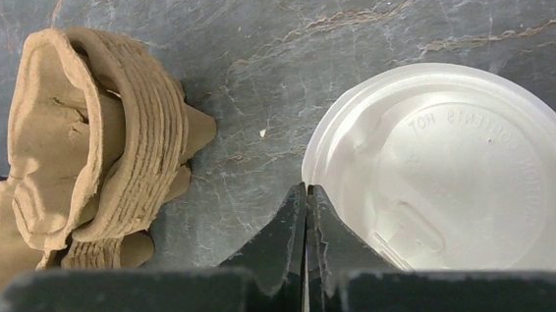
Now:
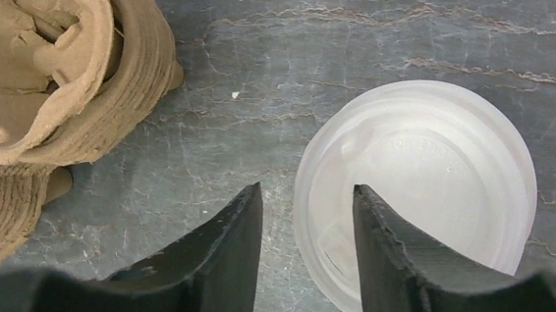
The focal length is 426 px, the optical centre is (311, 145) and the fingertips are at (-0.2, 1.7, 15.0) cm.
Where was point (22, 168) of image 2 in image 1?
[89, 246]
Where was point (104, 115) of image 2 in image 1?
[127, 186]
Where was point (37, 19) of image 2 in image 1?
[81, 109]
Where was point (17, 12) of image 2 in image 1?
[62, 109]
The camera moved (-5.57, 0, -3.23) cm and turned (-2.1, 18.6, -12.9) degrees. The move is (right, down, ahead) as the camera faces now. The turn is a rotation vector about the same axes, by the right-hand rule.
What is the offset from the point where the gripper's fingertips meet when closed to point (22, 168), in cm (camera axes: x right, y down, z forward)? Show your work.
Same point in image 1: (89, 246)
Lens distortion: small
Without the rotation = (89, 246) rotated by (2.1, -18.6, 12.9) degrees = (-151, 171)
Parallax in x = -151 - 22 = -173 px
Pixels from centre = -151 - 311 = -462 px
Depth = (focal length * move right - pixels from centre * move ahead) / parallax = (426 * (-5.57) - (-462) * (-3.23)) / (-173) = (-2372.82 - 1492.26) / (-173) = -3865.08 / (-173) = 22.3 cm
Right of the camera ~ -15.3 cm
Down from the camera ~ 1.2 cm
Offset = (right, down, depth) - fingertips = (-15.3, 1.2, 22.3) - (-0.2, 1.7, 15.0) = (-15.1, -0.5, 7.3) cm
Would the fingertips close on that exact spot? no
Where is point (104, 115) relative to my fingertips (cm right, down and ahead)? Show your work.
Same point in image 1: (127, 186)
Lens distortion: small
Without the rotation = (127, 186) rotated by (2.1, -18.6, 12.9) degrees = (-75, 108)
Parallax in x = -75 - 104 = -179 px
Pixels from centre = -75 - 311 = -386 px
Depth = (focal length * move right - pixels from centre * move ahead) / parallax = (426 * (-5.57) - (-386) * (-3.23)) / (-179) = (-2372.82 - 1246.78) / (-179) = -3619.6 / (-179) = 20.2 cm
Right of the camera = (x - centre x) * depth / focal length = (104 - 311) * 20.2 / 426 = -9.8 cm
Down from the camera = (y - centre y) * depth / focal length = (115 - 145) * 20.2 / 426 = -1.4 cm
Offset = (right, down, depth) - fingertips = (-9.8, -1.4, 20.2) - (-0.2, 1.7, 15.0) = (-9.6, -3.1, 5.2) cm
Would the fingertips close on that exact spot? no
